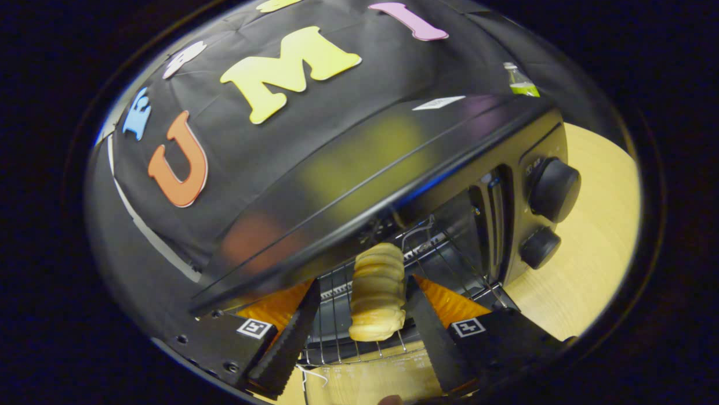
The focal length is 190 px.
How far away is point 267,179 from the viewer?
0.45 m

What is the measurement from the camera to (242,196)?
447 millimetres

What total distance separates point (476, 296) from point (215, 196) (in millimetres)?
630

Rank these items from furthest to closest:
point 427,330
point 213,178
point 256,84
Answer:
1. point 213,178
2. point 256,84
3. point 427,330

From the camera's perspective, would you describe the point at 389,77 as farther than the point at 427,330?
Yes

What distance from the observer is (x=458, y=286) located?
0.515ft

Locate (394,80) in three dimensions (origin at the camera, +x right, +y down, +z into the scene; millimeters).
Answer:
(91, -382, 396)

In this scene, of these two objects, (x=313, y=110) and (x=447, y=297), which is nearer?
(x=447, y=297)

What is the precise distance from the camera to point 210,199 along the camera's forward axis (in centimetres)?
42.5

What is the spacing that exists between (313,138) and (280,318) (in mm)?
446

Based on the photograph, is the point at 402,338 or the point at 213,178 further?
the point at 213,178

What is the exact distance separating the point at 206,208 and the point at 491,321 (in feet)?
2.17

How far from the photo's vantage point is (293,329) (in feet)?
0.23

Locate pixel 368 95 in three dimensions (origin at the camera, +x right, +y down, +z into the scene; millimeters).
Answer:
(21, -320, 409)

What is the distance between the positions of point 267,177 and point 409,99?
45.1cm

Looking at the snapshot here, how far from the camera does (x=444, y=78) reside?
0.40m

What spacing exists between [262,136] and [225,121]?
14.6cm

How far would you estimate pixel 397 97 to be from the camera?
418 millimetres

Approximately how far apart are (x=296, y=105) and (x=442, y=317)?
52.2cm

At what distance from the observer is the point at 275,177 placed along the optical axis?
45.0cm

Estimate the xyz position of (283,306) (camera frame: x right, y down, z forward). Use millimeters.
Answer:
(-48, 73, 91)

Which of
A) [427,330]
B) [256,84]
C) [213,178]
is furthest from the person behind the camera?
[213,178]

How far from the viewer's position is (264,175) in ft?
1.45
